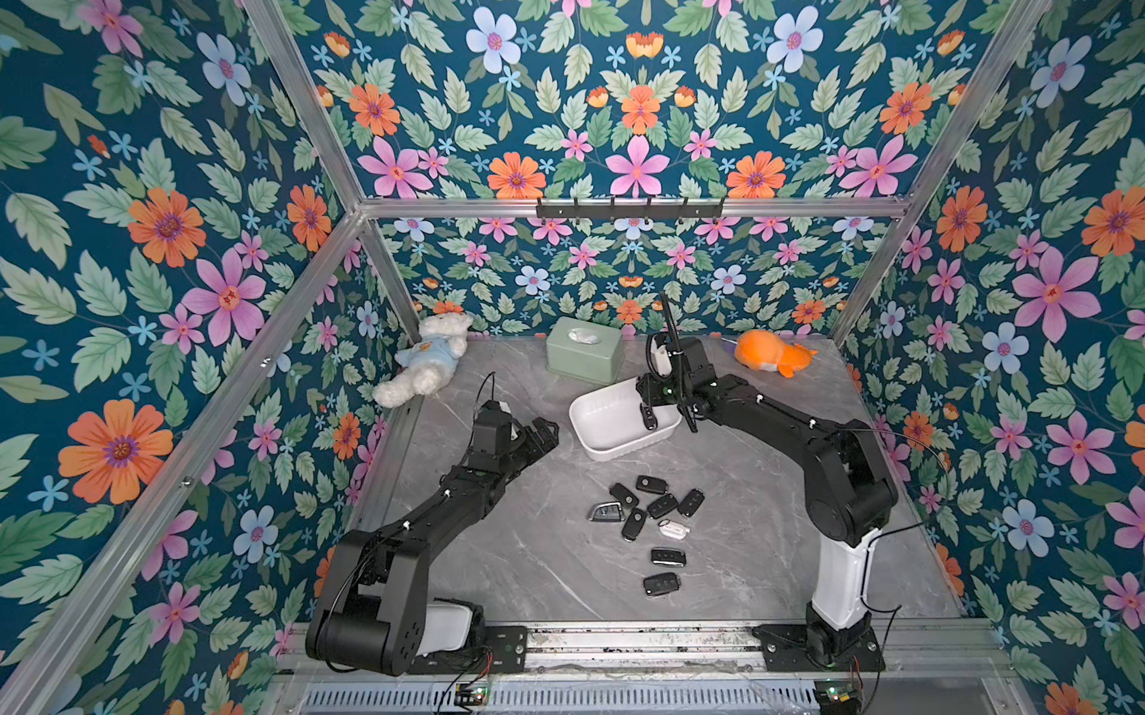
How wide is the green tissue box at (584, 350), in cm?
19.7
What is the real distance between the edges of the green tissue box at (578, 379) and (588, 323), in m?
0.146
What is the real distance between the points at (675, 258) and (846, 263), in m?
0.420
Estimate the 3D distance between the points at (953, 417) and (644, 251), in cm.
73.6
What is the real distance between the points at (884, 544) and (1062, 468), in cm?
31.3
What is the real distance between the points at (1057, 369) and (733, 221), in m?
0.622
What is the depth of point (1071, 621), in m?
0.643
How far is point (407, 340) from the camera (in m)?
1.222
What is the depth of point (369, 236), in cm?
98.0
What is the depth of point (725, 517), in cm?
90.2
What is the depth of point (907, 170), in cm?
90.2
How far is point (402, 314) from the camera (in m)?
1.164
